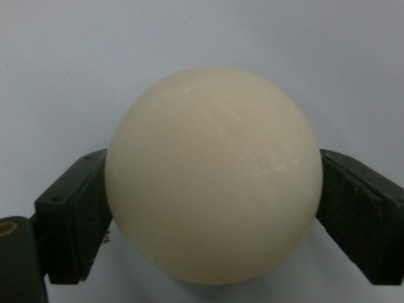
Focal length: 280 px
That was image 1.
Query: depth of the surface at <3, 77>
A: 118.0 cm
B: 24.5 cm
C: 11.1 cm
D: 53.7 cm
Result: C: 11.1 cm
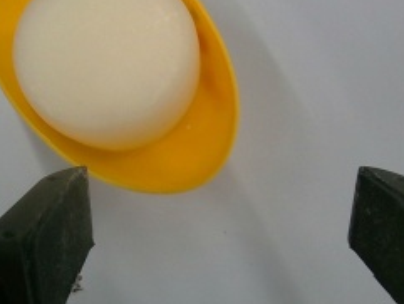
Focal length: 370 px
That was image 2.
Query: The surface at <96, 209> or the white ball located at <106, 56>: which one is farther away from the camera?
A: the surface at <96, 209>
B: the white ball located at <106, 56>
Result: A: the surface at <96, 209>
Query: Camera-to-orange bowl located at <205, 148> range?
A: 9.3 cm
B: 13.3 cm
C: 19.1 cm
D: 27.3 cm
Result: B: 13.3 cm
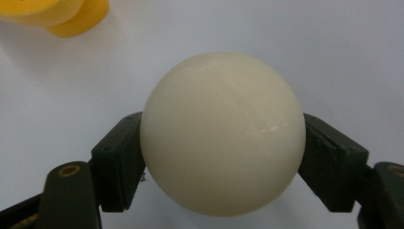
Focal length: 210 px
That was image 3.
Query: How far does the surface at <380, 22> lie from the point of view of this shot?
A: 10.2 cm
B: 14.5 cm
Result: B: 14.5 cm
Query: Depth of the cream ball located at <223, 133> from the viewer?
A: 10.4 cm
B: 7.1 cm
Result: B: 7.1 cm
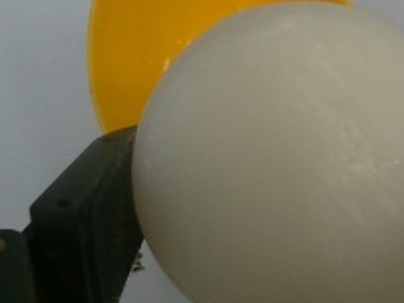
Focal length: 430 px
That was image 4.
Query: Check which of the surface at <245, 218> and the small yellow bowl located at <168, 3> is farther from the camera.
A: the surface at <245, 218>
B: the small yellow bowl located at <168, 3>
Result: B: the small yellow bowl located at <168, 3>
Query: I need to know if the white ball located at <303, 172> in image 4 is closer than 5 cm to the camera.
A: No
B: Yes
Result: A: No
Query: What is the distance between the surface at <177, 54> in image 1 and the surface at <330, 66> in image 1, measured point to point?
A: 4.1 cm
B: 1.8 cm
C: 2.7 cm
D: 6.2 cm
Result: D: 6.2 cm
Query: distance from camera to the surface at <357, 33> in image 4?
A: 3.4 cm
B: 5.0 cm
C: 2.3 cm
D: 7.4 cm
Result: D: 7.4 cm
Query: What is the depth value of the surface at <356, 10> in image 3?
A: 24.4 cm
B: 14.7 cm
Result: B: 14.7 cm
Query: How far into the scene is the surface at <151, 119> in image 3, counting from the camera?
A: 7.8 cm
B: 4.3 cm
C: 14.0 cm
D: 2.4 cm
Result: A: 7.8 cm
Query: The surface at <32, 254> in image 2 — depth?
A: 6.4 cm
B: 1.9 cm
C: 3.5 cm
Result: A: 6.4 cm
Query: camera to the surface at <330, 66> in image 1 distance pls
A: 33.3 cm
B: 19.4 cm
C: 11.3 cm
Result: C: 11.3 cm
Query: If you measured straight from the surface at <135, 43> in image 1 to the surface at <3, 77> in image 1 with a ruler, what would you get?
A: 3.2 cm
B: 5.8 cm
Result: B: 5.8 cm
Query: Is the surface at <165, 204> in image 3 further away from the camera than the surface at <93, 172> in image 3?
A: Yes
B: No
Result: A: Yes
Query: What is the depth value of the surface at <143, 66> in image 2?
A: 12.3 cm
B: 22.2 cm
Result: A: 12.3 cm
